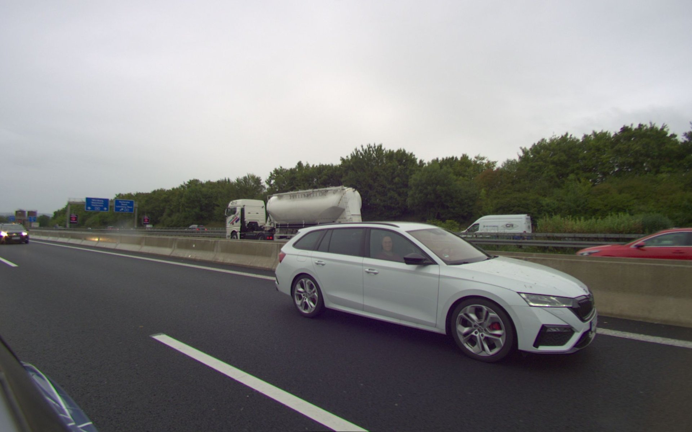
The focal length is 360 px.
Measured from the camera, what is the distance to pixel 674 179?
3501 centimetres

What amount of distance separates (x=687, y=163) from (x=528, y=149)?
15910mm

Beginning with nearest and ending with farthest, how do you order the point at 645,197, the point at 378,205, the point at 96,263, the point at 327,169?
1. the point at 96,263
2. the point at 378,205
3. the point at 645,197
4. the point at 327,169

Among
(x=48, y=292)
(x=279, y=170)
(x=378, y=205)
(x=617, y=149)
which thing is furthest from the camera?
(x=279, y=170)

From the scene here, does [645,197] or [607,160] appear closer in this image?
[645,197]

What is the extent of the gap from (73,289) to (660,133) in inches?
2043

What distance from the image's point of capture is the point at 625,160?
38438mm

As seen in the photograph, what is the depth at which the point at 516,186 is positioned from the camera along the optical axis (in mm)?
44736

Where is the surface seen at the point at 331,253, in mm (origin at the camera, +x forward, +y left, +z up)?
(5814, 144, -611)

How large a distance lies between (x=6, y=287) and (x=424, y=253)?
388 inches

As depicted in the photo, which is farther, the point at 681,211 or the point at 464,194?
the point at 464,194

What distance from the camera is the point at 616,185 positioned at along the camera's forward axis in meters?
38.0

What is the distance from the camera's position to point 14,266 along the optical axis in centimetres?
1281

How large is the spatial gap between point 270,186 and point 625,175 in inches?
2341

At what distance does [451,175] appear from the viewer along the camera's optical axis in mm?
44879

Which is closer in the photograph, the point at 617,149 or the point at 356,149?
the point at 617,149

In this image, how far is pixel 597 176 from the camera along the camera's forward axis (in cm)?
4119

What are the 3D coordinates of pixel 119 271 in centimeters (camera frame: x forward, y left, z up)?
(1129, 696, -174)

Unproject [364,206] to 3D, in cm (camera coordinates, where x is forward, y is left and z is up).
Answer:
(2004, -136, 45)

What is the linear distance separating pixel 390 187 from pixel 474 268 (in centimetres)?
4879

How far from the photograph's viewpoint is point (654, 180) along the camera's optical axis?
119 feet

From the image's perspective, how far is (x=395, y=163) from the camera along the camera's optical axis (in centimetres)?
5544

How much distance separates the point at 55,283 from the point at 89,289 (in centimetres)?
165
